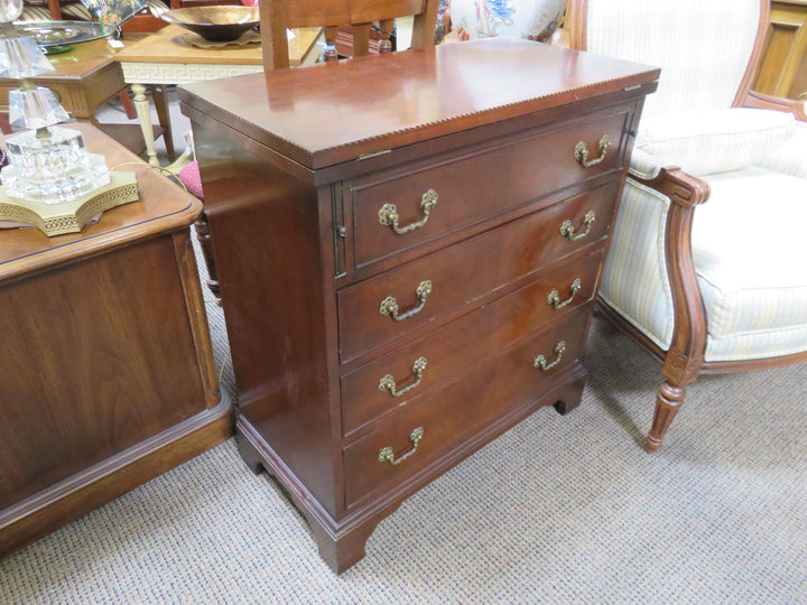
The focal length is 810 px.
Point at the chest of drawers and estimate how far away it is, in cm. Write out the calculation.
Pixel: (409, 259)
Edge pixels: (288, 492), (517, 44)
Span in the image = sqrt((517 - 288)^2 + (492 - 44)^2) = 503 px
Actual span ≈ 92.9 cm
Distance = focal length * actual span / span in the image = 810 * 92.9 / 503 = 149.6 cm
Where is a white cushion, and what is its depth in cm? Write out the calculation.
Pixel: (715, 138)
Edge pixels: (637, 143), (795, 132)
Span in the image = sqrt((795 - 637)^2 + (143 - 132)^2) = 158 px
Actual span ≈ 37.1 cm
Distance = focal length * actual span / span in the image = 810 * 37.1 / 158 = 190.2 cm
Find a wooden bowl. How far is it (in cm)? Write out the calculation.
Pixel: (214, 21)
Edge pixels: (160, 18), (259, 22)
Span in the image = sqrt((259 - 160)^2 + (22 - 18)^2) = 99 px
Actual span ≈ 34.4 cm
Distance = focal length * actual span / span in the image = 810 * 34.4 / 99 = 281.5 cm
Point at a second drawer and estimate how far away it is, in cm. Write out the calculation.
Pixel: (467, 271)
Edge pixels: (340, 332), (615, 199)
Span in the image = sqrt((615 - 340)^2 + (332 - 199)^2) = 305 px
Actual span ≈ 56.8 cm
Distance = focal length * actual span / span in the image = 810 * 56.8 / 305 = 150.8 cm
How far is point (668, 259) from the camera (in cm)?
178.3
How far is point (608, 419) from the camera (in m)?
2.10
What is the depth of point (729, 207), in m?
1.95
